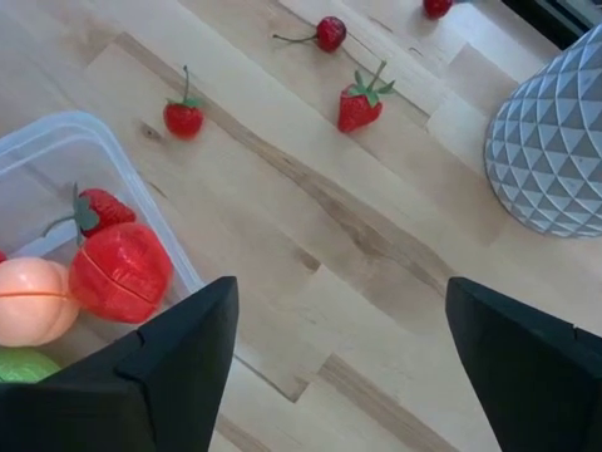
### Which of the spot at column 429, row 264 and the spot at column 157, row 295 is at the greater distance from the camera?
The more distant is the spot at column 429, row 264.

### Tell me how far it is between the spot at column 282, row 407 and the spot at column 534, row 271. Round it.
About 8 inches.

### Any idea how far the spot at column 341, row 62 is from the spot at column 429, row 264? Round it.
Just about 7 inches.

